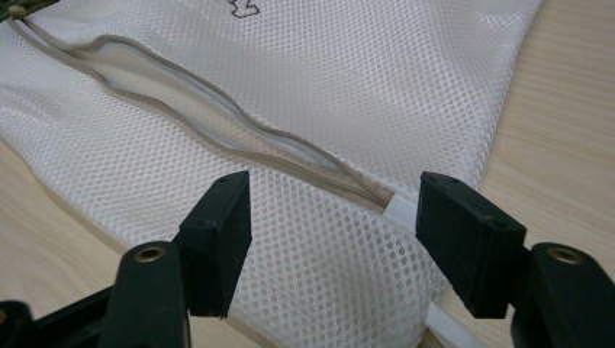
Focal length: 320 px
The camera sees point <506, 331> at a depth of 0.13 m.
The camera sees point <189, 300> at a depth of 0.07 m.
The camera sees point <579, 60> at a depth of 0.21 m.
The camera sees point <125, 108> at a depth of 0.20 m.
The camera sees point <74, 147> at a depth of 0.19 m.
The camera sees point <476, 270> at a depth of 0.07 m.
